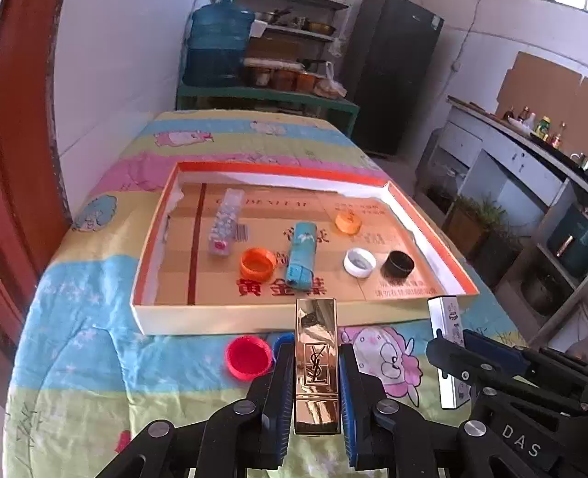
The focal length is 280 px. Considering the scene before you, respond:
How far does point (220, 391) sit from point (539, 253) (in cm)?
142.9

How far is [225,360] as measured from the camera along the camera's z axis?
0.17m

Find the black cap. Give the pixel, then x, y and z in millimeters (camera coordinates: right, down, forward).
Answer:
(398,265), at (110, 26, 285)

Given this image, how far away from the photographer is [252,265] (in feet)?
0.80

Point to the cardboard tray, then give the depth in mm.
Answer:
[214,320], 175 mm

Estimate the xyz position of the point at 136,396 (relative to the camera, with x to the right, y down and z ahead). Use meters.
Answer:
(-0.102, 0.093, 0.138)

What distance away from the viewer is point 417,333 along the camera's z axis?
0.22 meters

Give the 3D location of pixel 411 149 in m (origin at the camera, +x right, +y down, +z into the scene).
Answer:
(1.058, -0.857, 2.378)

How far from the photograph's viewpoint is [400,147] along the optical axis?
8.101ft

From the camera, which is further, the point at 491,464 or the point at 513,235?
the point at 513,235

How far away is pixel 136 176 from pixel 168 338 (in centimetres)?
27.4

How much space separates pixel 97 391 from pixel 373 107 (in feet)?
8.03

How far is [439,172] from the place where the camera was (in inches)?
61.65

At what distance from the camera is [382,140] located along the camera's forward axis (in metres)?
2.34

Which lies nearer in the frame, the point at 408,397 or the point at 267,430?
the point at 267,430

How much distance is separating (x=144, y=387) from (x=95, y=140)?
13.57 inches

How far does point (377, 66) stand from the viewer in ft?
6.19

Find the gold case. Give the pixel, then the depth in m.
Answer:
(316, 358), 0.102 m

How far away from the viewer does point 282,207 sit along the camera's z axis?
0.33m

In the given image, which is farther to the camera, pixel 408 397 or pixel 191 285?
pixel 191 285

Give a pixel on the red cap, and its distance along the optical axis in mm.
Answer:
(248,357), 175 mm

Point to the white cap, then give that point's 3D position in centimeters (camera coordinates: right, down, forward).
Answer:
(359,263), at (6.5, 2.3, 27.7)

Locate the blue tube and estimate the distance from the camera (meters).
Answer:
(301, 258), 0.249 meters
